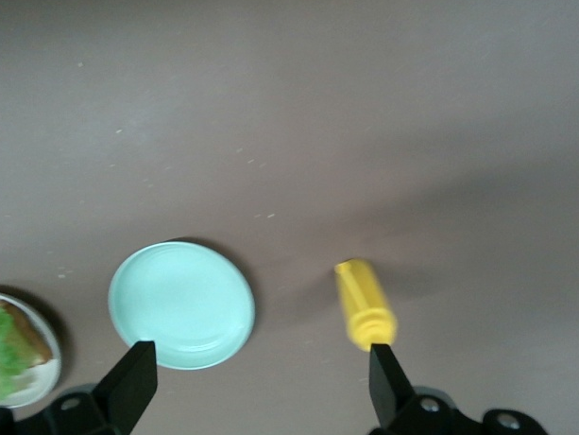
Measured from the camera, point (144, 391) is 5 inches away.
The photo places point (200, 292) at a depth of 21 inches.
From the lens, point (562, 144) is about 18 inches away.
Along the camera's viewing axis, point (349, 286) is 17 inches out.
From where the picture was taken, point (102, 202) is about 20 inches away.
